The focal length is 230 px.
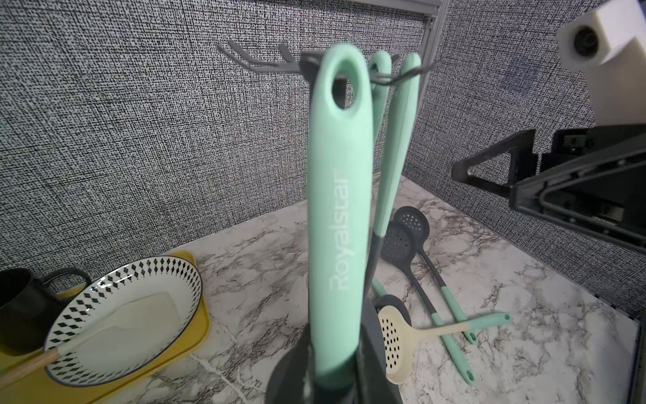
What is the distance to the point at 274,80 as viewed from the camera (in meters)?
0.501

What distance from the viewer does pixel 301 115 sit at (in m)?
0.585

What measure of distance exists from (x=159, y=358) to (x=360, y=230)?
0.444 meters

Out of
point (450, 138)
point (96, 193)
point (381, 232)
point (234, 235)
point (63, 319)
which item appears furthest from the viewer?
point (450, 138)

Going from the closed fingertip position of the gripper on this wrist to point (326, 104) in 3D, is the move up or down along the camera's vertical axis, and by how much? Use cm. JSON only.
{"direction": "up", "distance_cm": 7.6}

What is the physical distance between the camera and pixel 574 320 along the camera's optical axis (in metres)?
0.463

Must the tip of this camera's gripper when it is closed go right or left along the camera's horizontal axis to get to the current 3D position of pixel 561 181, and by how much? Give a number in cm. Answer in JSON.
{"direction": "right", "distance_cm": 13.5}

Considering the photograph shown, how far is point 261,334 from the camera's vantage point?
1.282 ft

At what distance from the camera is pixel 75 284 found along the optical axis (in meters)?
0.401

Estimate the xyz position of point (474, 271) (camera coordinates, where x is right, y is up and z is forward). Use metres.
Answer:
(0.341, -0.145, 0.534)

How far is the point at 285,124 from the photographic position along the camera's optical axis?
1.868ft

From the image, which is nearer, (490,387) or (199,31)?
(490,387)

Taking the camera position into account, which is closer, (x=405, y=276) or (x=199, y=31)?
(x=199, y=31)

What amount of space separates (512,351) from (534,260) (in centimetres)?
28.0

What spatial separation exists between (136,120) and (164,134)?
1.71 inches

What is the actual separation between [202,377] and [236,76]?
499 millimetres

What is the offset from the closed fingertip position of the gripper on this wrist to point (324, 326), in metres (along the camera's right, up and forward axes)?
(-0.002, 0.016, -0.026)

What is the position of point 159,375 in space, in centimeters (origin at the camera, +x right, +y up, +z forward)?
(-25.6, -23.7, 33.6)

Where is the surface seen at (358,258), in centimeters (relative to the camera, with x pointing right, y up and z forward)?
(0.8, -1.4, 6.6)

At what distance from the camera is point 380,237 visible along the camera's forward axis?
0.532 ft

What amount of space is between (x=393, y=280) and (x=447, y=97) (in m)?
0.563

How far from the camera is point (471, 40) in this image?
613 millimetres

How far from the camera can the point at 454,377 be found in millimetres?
368

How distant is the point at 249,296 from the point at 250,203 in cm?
24.7

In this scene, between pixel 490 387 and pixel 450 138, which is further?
pixel 450 138

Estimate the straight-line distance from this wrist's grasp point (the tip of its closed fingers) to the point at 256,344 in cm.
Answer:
35.2

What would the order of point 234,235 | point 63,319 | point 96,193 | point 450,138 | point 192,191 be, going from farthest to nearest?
point 450,138, point 234,235, point 192,191, point 96,193, point 63,319
